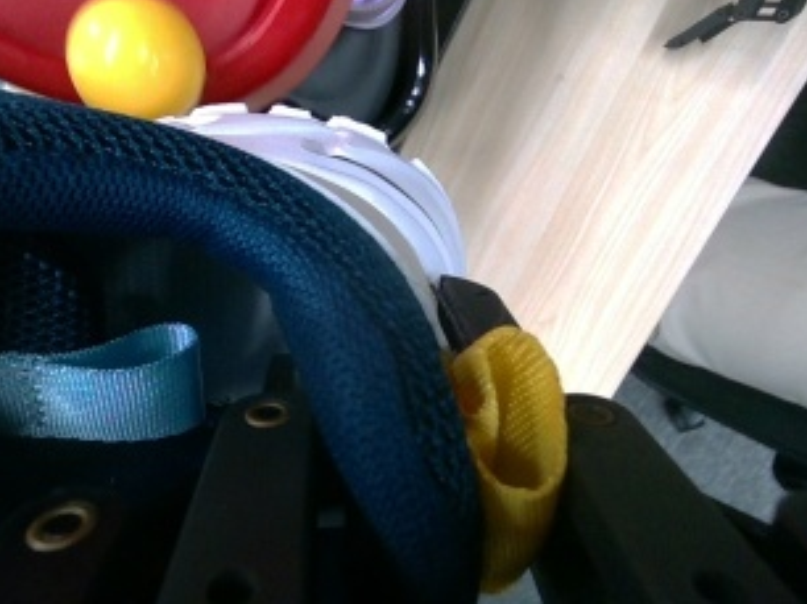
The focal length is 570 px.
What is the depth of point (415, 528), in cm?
6.4
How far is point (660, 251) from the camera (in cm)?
43.1
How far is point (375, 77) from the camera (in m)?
0.352
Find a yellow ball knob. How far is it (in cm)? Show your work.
Location: (135, 46)
Edges: (67, 54), (204, 54)
Size in pixels = 204 - 67 = 137 px
Actual size ≈ 3.1 cm
Depth = focal length × actual size / size in pixels = 570 × 3.1 / 137 = 12.9 cm
